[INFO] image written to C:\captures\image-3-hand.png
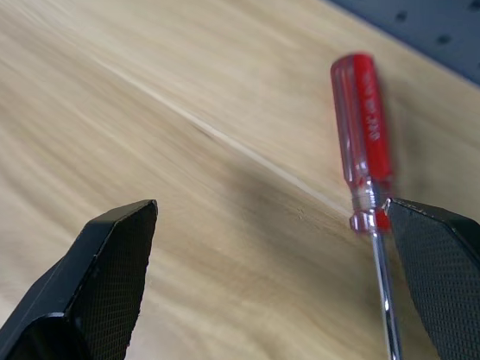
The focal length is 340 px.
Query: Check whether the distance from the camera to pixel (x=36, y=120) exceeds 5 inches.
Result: yes
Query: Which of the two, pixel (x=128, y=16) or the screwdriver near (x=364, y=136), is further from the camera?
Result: pixel (x=128, y=16)
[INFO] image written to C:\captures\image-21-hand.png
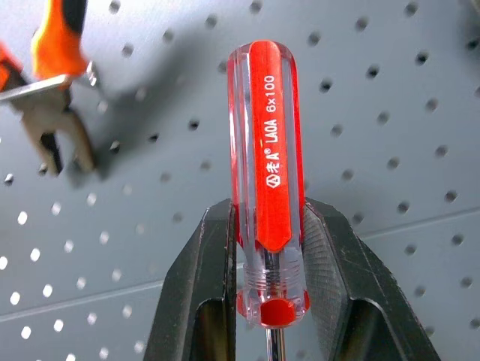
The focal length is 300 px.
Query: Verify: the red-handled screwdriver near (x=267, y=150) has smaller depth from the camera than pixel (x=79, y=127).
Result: yes
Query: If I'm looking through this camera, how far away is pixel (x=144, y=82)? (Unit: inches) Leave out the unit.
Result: 6.8
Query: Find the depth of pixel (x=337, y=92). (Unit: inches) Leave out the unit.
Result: 6.8
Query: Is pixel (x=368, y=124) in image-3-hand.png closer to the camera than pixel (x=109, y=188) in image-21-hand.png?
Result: yes
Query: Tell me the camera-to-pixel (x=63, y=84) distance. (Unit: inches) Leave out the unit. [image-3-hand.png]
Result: 6.7
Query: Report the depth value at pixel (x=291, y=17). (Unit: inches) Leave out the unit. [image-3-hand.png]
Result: 7.3
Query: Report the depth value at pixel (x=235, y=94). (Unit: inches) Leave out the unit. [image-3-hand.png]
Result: 6.8
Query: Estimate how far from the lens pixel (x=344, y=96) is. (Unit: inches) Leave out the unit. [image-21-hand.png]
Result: 6.8
